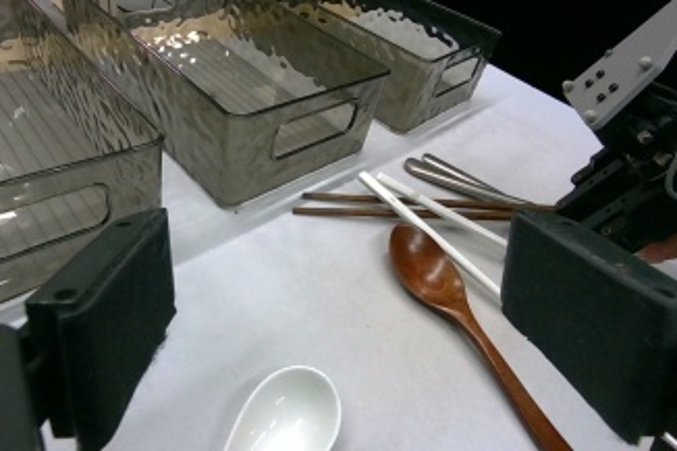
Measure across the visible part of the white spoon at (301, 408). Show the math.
True size ≈ 4.5 cm
Edge pixels: (241, 408), (341, 408)
Apparent size = 341 - 241 = 100 px
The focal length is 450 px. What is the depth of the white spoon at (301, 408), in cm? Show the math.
Distance from the camera = focal length * true size / apparent size = 450 * 4.5 / 100 = 20.2 cm
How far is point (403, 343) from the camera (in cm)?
26.0
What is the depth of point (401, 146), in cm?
41.5
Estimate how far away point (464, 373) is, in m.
0.252
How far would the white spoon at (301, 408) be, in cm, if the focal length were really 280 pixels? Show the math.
Distance from the camera = focal length * true size / apparent size = 280 * 4.5 / 100 = 12.6 cm
